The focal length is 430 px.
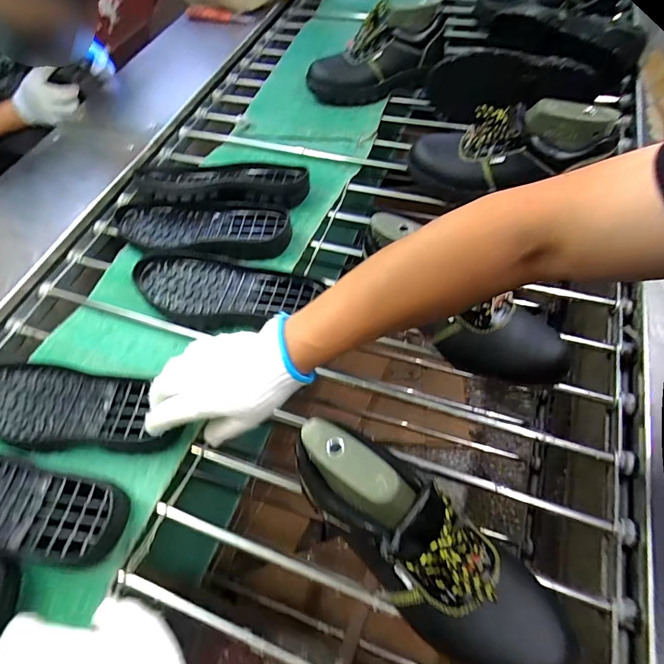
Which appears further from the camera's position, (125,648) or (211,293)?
(211,293)

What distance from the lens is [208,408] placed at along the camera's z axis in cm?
41.3

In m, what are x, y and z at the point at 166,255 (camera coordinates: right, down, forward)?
(-0.242, -0.112, 0.626)

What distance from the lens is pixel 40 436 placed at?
510 millimetres

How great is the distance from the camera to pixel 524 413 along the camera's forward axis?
786mm

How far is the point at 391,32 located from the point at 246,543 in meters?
0.89

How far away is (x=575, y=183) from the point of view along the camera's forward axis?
0.986ft

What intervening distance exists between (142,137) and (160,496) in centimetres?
76.3

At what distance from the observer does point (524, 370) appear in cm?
47.2

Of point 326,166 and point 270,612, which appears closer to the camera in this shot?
point 270,612

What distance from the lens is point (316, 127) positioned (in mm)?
825

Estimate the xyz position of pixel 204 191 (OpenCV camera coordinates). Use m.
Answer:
(-0.196, -0.217, 0.660)

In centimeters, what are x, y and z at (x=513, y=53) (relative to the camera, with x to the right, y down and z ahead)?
(31.1, -47.7, 73.4)

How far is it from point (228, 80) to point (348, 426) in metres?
0.89

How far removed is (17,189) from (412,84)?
0.79 metres

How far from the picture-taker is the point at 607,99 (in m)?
0.79

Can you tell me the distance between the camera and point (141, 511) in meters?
0.47

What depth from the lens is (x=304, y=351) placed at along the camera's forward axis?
1.265ft

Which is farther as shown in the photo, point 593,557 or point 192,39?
point 192,39

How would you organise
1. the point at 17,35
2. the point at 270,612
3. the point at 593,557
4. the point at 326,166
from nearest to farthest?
the point at 593,557
the point at 270,612
the point at 326,166
the point at 17,35

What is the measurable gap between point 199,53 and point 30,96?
1.385 ft

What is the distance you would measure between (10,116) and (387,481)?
1.10 metres

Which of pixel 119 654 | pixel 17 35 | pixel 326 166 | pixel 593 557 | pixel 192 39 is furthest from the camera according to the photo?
pixel 192 39
